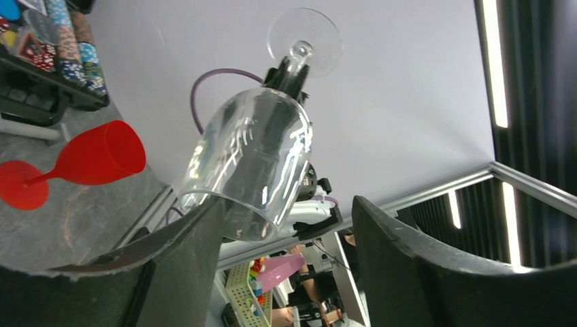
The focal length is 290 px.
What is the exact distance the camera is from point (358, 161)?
0.842 m

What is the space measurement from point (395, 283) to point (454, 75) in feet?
2.752

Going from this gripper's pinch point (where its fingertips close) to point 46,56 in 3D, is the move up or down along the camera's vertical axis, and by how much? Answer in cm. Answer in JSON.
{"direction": "up", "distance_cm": 18.8}

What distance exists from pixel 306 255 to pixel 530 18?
1903 millimetres

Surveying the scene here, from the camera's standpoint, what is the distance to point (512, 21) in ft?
6.034

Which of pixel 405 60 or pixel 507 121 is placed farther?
pixel 507 121

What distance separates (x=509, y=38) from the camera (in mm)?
1886

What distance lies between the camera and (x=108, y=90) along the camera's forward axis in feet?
2.427

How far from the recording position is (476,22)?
73.6cm

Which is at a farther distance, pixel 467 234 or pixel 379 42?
pixel 467 234

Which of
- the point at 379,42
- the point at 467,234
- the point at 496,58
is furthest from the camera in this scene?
the point at 467,234

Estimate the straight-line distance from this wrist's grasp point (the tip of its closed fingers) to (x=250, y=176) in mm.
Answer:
24

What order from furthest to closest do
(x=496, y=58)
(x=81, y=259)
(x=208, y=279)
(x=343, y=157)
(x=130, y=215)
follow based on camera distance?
(x=496, y=58)
(x=343, y=157)
(x=130, y=215)
(x=81, y=259)
(x=208, y=279)

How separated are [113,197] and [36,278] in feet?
2.125

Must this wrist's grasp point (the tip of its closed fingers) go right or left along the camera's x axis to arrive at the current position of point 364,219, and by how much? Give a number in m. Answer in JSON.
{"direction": "right", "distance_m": 0.031}

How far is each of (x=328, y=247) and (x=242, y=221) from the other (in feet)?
3.310

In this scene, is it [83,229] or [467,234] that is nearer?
[83,229]

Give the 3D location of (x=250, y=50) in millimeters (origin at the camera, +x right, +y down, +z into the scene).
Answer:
(-106, -284, 735)

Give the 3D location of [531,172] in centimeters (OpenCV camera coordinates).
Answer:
(169.1, 5.9, 206.2)

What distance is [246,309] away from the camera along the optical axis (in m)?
0.962

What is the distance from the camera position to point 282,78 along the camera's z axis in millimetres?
225

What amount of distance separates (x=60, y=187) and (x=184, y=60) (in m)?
0.406

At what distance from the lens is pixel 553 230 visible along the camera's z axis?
7.537ft

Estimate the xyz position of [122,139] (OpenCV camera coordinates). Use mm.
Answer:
(-249, -36, 427)

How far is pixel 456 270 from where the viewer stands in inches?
2.34

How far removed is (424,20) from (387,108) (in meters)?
0.229

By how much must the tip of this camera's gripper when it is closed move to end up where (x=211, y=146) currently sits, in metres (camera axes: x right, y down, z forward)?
(-0.043, -0.028, 0.013)
